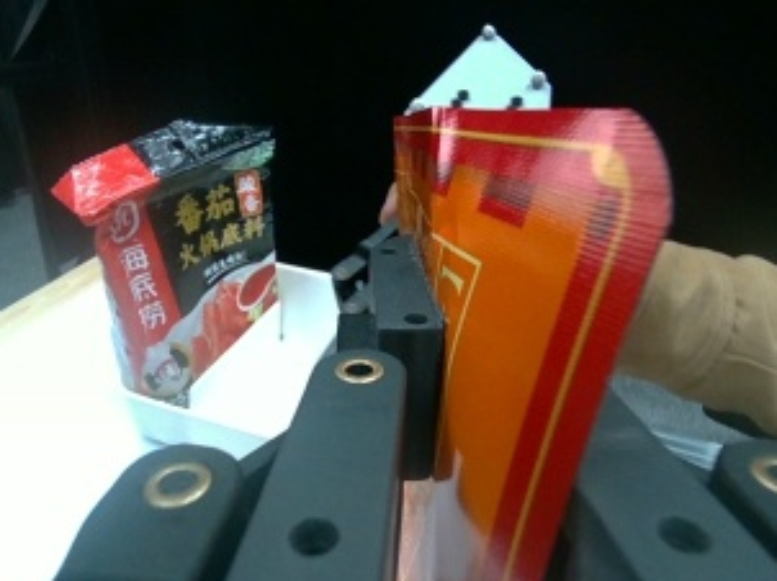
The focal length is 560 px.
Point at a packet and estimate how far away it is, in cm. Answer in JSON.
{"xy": [168, 194], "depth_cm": 35.2}
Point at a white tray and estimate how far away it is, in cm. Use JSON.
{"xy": [248, 392], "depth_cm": 45.0}
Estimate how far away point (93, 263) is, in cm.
66.3
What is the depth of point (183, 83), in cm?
109.6
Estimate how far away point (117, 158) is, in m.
0.323
